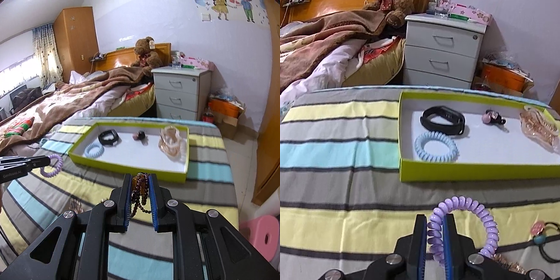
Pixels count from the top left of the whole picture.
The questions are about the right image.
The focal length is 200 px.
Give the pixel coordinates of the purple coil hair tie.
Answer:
(469, 224)

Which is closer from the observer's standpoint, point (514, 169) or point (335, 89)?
point (514, 169)

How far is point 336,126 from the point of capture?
28.2cm

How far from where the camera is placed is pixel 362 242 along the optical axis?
160 mm

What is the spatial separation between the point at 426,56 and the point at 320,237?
1005 mm

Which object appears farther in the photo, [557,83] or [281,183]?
[557,83]

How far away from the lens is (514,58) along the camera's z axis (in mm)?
1211

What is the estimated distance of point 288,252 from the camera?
139mm

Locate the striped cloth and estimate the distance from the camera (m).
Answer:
(333, 191), 0.198 m

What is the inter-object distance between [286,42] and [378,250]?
128.7 cm

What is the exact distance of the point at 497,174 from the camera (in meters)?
0.220

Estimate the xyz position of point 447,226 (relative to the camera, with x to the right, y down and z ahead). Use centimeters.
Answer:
(1.4, 4.6, 9.9)

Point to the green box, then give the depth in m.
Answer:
[487, 169], 0.210 m

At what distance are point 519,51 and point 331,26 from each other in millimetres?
1216

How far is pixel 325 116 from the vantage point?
30.0 cm

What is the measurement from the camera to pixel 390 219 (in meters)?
0.181

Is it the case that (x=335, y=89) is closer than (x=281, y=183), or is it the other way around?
(x=281, y=183)

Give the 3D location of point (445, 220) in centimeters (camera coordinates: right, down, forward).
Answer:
(1.4, 4.6, 10.8)

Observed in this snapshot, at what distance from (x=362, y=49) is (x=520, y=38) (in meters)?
1.032

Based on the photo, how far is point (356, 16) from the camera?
36.30 inches
